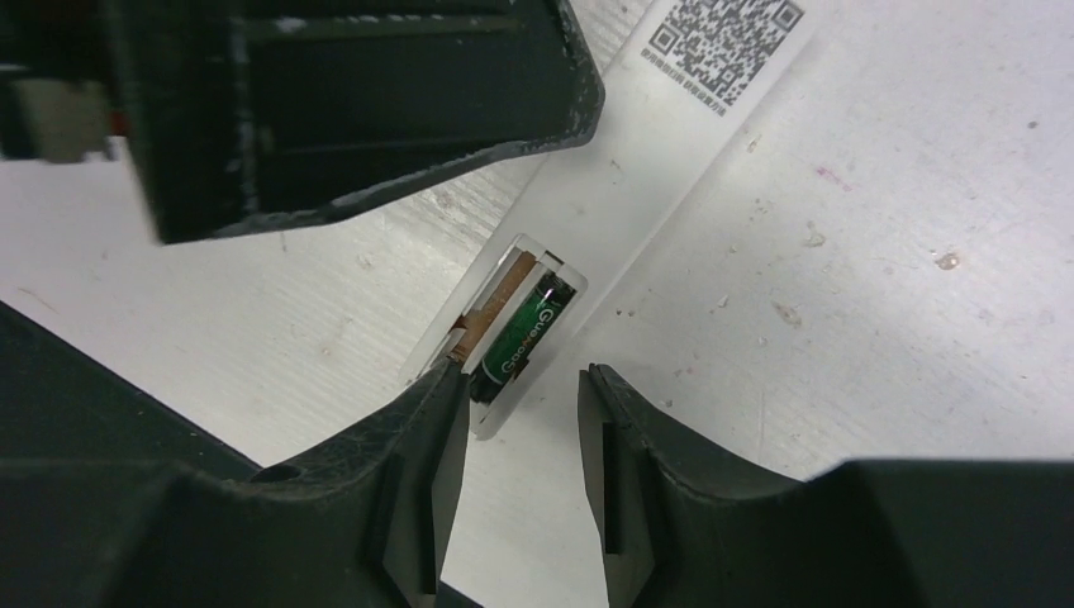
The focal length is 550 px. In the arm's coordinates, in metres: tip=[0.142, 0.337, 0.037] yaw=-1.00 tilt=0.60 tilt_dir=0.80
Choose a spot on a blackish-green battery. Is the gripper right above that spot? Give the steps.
Blackish-green battery: pixel (504, 360)
Spot straight below the gripper: (526, 360)
Offset right in the picture ≈ -0.006 m
Offset up in the picture ≈ 0.000 m
Picture right, in the arm's axes = (cos(yaw), sin(yaw)) = (cos(-1.00), sin(-1.00)) = (0.540, -0.841)
Picture up, in the arm's axes = (-sin(yaw), cos(yaw)) = (0.841, 0.540)
Move = offset right × picture right + offset up × picture up = -0.006 × (0.540, -0.841) + 0.000 × (0.841, 0.540) = (-0.003, 0.005) m
New position = tip + move = (0.142, 0.337) + (-0.003, 0.005) = (0.139, 0.342) m
Distance to move = √((-0.003)² + 0.005²) = 0.006 m
Lined up (within 0.02 m)? 0.006 < 0.02, so yes
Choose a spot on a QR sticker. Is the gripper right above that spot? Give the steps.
QR sticker: pixel (713, 43)
Spot straight below the gripper: (526, 360)
Offset right in the picture ≈ 0.044 m
Offset up in the picture ≈ 0.082 m
Picture right, in the arm's axes = (cos(yaw), sin(yaw)) = (cos(-1.00), sin(-1.00)) = (0.540, -0.841)
Picture up, in the arm's axes = (-sin(yaw), cos(yaw)) = (0.841, 0.540)
Move = offset right × picture right + offset up × picture up = 0.044 × (0.540, -0.841) + 0.082 × (0.841, 0.540) = (0.093, 0.007) m
New position = tip + move = (0.142, 0.337) + (0.093, 0.007) = (0.235, 0.344) m
Distance to move = √(0.093² + 0.007²) = 0.093 m
Lined up (within 0.02 m)? 0.093 ≥ 0.02, so no
